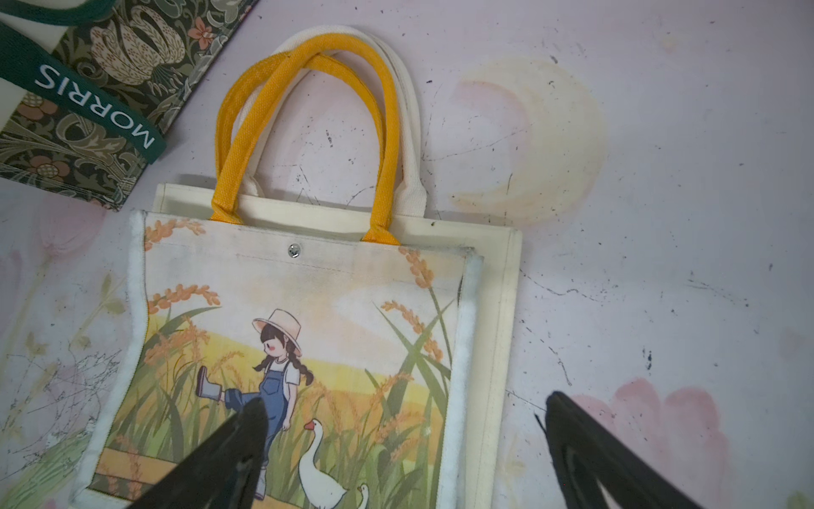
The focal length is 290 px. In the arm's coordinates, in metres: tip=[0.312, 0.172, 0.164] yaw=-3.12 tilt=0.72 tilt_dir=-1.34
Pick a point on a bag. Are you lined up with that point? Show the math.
Bag: at (332, 327)
Spot straight below the gripper: (434, 362)
Gap right in the picture ≈ -0.088 m
Gap up in the picture ≈ 0.023 m
Picture right, in the arm's axes = (cos(yaw), sin(yaw)) = (cos(-3.12), sin(-3.12)) = (-1.000, -0.022)
Picture up, in the arm's axes = (-sin(yaw), cos(yaw)) = (0.022, -1.000)
Move = gap right × picture right + gap up × picture up = -0.088 × (-1.000, -0.022) + 0.023 × (0.022, -1.000) = (0.089, -0.021) m
Goal = tip + move = (0.312, 0.172) + (0.089, -0.021) = (0.401, 0.151) m
Distance to move = √(0.089² + (-0.021)²) = 0.091 m
Lined up (within 0.02 m)? 0.091 ≥ 0.02, so no
